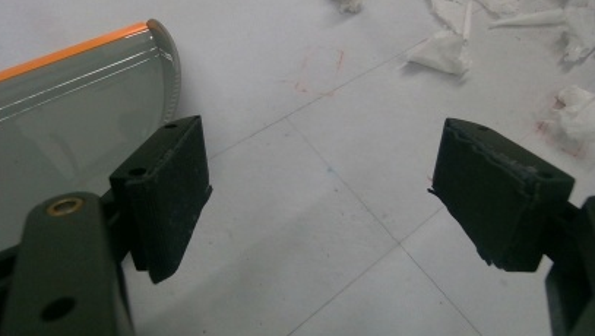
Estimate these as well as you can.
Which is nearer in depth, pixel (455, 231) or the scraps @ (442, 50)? pixel (455, 231)
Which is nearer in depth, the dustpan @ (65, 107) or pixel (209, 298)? pixel (209, 298)
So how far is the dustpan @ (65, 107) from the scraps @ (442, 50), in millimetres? 236 mm
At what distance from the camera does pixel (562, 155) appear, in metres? 0.174 m
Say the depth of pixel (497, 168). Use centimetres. 7.6 cm
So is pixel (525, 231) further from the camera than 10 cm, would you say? no
